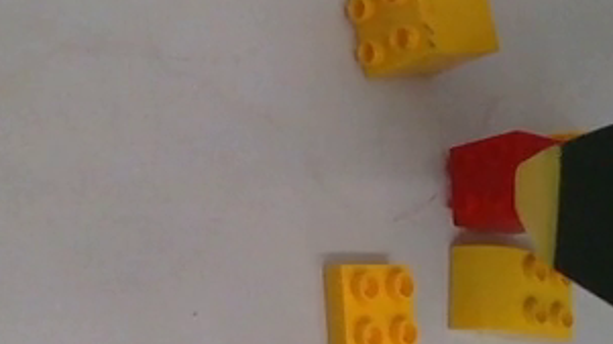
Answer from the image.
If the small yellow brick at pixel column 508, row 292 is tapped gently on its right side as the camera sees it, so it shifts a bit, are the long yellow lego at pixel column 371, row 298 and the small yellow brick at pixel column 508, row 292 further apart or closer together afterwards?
closer together

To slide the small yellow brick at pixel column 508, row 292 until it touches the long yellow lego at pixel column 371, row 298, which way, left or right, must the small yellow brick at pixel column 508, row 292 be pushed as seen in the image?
left

